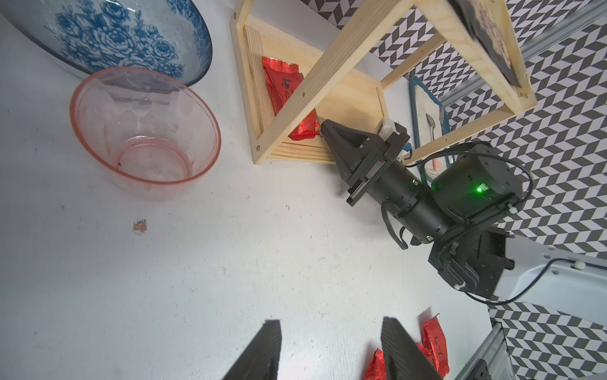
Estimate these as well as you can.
Would you say the red tea bag at 283,75 is less than 20 inches from the gripper's fingertips?
yes
is the blue-and-white bowl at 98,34 on the gripper's right side
no
Along the tool's up/down axis, how far is the blue-and-white bowl from the gripper's pointing line (inches)?
4.9 inches up
Find the distance between the blue-and-white bowl and the camera. Use inches.
7.1 inches
